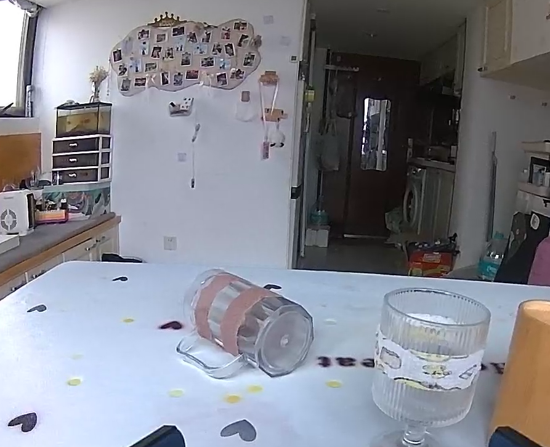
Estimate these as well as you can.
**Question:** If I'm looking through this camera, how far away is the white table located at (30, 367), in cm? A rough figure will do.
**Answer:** 42 cm

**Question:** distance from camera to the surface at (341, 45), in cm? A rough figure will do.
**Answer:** 415 cm

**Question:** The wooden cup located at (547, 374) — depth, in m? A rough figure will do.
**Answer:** 0.25 m

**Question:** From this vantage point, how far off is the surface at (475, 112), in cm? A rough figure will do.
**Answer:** 246 cm

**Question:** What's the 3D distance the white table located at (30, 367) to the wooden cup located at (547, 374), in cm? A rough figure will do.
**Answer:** 47 cm

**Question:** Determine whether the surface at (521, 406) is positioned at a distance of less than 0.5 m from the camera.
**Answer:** yes

